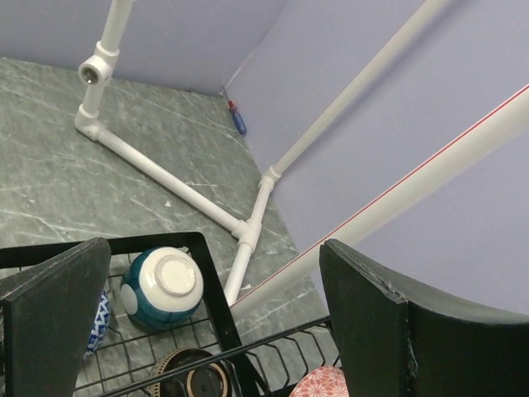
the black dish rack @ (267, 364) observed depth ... 0.586 metres
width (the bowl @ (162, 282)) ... 0.110 metres
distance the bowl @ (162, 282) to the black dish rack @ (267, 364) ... 0.246 metres
